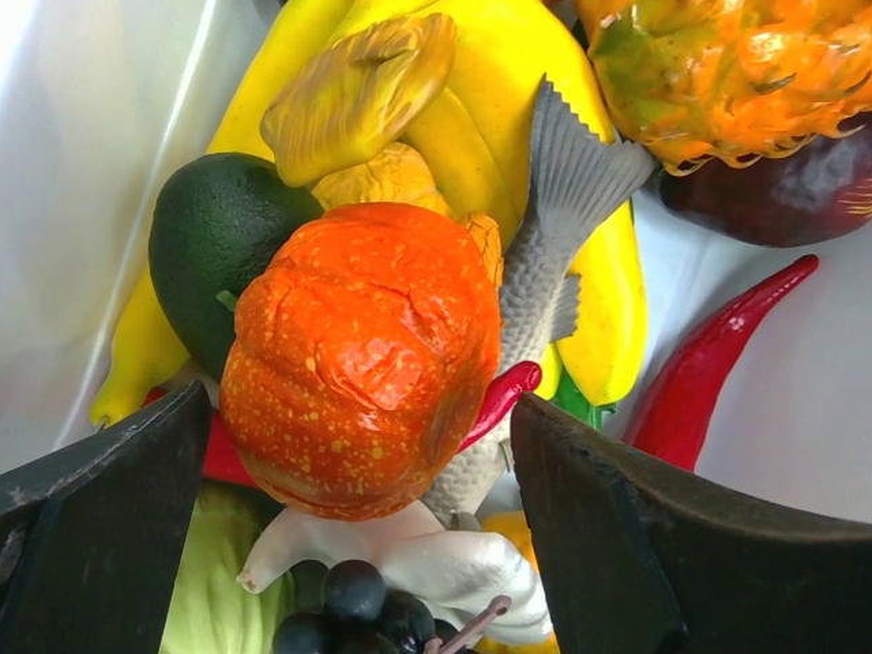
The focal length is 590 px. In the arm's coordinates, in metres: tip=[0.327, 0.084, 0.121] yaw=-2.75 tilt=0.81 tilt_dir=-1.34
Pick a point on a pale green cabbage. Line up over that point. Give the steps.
Pale green cabbage: pixel (206, 586)
Spot straight below the gripper: (356, 406)
Offset right in the picture ≈ -0.042 m
Offset up in the picture ≈ -0.063 m
Picture right, in the arm's axes = (cos(yaw), sin(yaw)) = (cos(-2.75), sin(-2.75)) = (-0.924, -0.382)
Picture up, in the arm's axes = (-sin(yaw), cos(yaw)) = (0.382, -0.924)
Move = offset right · picture right + offset up · picture up = -0.042 · (-0.924, -0.382) + (-0.063) · (0.382, -0.924) = (0.015, 0.074) m
Goal = tip + move = (0.327, 0.084) + (0.015, 0.074) = (0.342, 0.158) m
Distance to move = √(0.015² + 0.074²) = 0.076 m
Lined up before moving (within 0.02 m)? 0.076 ≥ 0.02, so no
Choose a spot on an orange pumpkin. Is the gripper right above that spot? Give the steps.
Orange pumpkin: pixel (361, 341)
Spot straight below the gripper: (356, 406)
Offset right in the picture ≈ -0.003 m
Offset up in the picture ≈ 0.020 m
Picture right, in the arm's axes = (cos(yaw), sin(yaw)) = (cos(-2.75), sin(-2.75)) = (-0.924, -0.382)
Picture up, in the arm's axes = (-sin(yaw), cos(yaw)) = (0.382, -0.924)
Move = offset right · picture right + offset up · picture up = -0.003 · (-0.924, -0.382) + 0.020 · (0.382, -0.924) = (0.010, -0.017) m
Goal = tip + move = (0.327, 0.084) + (0.010, -0.017) = (0.337, 0.067) m
Distance to move = √(0.010² + (-0.017)²) = 0.01972 m
Lined up (within 0.02 m)? 0.01972 < 0.02, so yes
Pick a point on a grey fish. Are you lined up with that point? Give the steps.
Grey fish: pixel (547, 259)
Spot straight below the gripper: (356, 406)
Offset right in the picture ≈ 0.074 m
Offset up in the picture ≈ 0.040 m
Picture right, in the arm's axes = (cos(yaw), sin(yaw)) = (cos(-2.75), sin(-2.75)) = (-0.924, -0.382)
Picture up, in the arm's axes = (-sin(yaw), cos(yaw)) = (0.382, -0.924)
Move = offset right · picture right + offset up · picture up = 0.074 · (-0.924, -0.382) + 0.040 · (0.382, -0.924) = (-0.053, -0.065) m
Goal = tip + move = (0.327, 0.084) + (-0.053, -0.065) = (0.274, 0.019) m
Distance to move = √((-0.053)² + (-0.065)²) = 0.084 m
Lined up (within 0.02 m)? 0.084 ≥ 0.02, so no
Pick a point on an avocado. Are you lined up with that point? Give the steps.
Avocado: pixel (213, 247)
Spot straight below the gripper: (356, 406)
Offset right in the picture ≈ -0.036 m
Offset up in the picture ≈ 0.041 m
Picture right, in the arm's axes = (cos(yaw), sin(yaw)) = (cos(-2.75), sin(-2.75)) = (-0.924, -0.382)
Picture up, in the arm's axes = (-sin(yaw), cos(yaw)) = (0.382, -0.924)
Move = offset right · picture right + offset up · picture up = -0.036 · (-0.924, -0.382) + 0.041 · (0.382, -0.924) = (0.049, -0.024) m
Goal = tip + move = (0.327, 0.084) + (0.049, -0.024) = (0.376, 0.060) m
Distance to move = √(0.049² + (-0.024)²) = 0.055 m
Lined up (within 0.02 m)? 0.055 ≥ 0.02, so no
